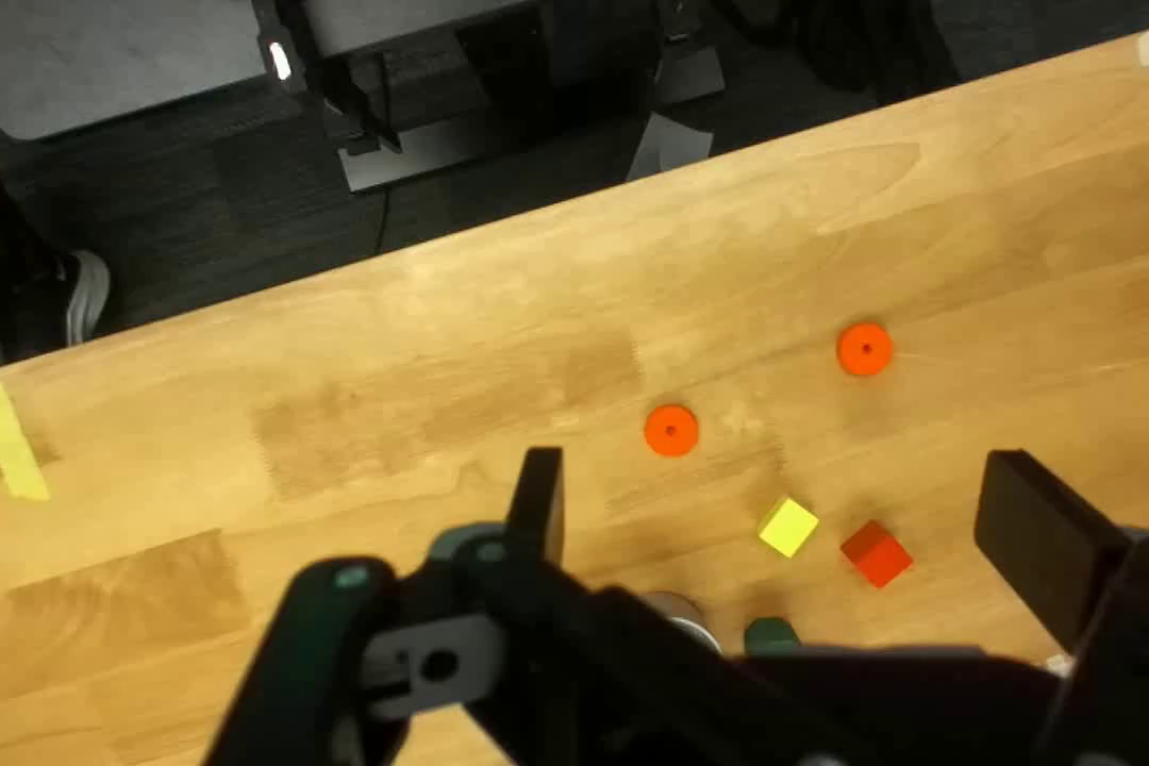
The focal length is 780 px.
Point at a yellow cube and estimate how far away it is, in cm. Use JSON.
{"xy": [788, 525], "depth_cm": 54.0}
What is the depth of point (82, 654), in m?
0.560
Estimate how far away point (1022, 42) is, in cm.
124.7
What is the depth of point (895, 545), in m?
0.541
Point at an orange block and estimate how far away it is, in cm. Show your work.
Location: (873, 549)
Edges: (857, 532), (896, 575)
Apparent size = √((896 − 857)² + (575 − 532)²) = 58 px
True size ≈ 3.9 cm
Depth = focal length × true size / apparent size = 780 × 3.9 / 58 = 52.4 cm
